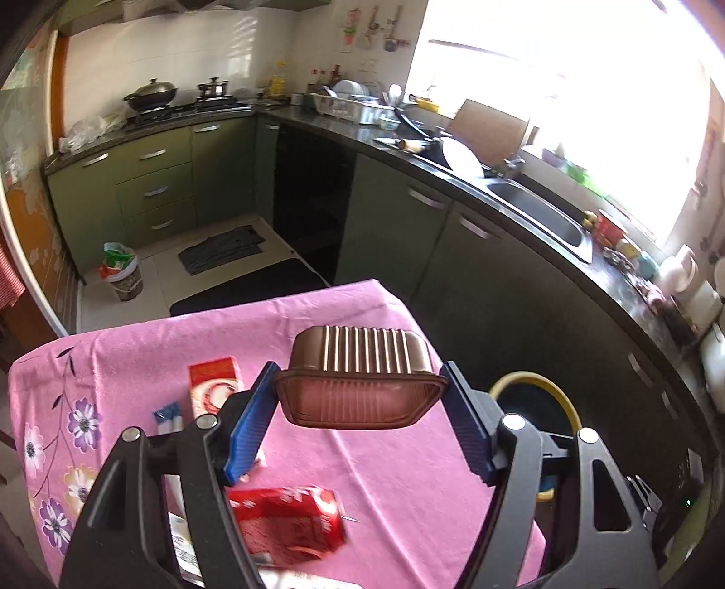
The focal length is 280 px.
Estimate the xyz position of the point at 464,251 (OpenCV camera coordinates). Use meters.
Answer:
(0.301, -0.131, 0.750)

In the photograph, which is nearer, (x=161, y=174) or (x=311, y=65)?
(x=161, y=174)

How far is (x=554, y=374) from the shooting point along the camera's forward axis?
638 millimetres

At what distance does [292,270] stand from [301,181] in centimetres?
50.6

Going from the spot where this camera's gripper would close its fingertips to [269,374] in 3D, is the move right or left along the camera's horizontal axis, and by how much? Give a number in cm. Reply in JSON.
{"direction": "left", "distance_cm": 3.4}

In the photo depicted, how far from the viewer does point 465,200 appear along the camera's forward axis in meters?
0.682

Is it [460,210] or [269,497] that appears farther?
[460,210]

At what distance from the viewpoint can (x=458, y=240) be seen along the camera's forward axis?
0.748m

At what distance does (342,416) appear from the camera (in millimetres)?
109

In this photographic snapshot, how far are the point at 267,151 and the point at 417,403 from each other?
1604 mm

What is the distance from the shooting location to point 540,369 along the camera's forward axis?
674mm

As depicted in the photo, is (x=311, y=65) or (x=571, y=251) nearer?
(x=571, y=251)

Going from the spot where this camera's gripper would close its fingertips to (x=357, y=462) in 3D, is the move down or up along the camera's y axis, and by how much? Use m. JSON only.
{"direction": "down", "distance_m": 0.133}

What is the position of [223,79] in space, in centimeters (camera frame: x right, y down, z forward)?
(-93.9, -151.2, 131.6)

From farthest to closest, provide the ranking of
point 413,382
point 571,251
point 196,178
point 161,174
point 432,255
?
1. point 196,178
2. point 161,174
3. point 432,255
4. point 571,251
5. point 413,382

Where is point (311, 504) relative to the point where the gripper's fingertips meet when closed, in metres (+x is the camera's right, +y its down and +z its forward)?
(-0.035, 0.120, 0.033)

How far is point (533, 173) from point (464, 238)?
597 millimetres

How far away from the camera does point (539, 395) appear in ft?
1.391

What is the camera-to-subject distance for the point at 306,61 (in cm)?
141.0

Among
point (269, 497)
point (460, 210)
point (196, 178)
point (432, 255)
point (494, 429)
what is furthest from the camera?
point (196, 178)

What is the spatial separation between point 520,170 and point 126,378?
4.468 feet

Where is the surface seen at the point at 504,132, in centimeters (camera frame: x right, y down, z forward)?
(61.7, -69.8, 91.5)

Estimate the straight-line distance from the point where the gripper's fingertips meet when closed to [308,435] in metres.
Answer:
0.175

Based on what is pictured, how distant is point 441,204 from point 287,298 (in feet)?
1.887

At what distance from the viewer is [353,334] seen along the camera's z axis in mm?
108

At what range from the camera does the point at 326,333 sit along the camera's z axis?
10.7cm

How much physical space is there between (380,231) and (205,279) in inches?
38.99
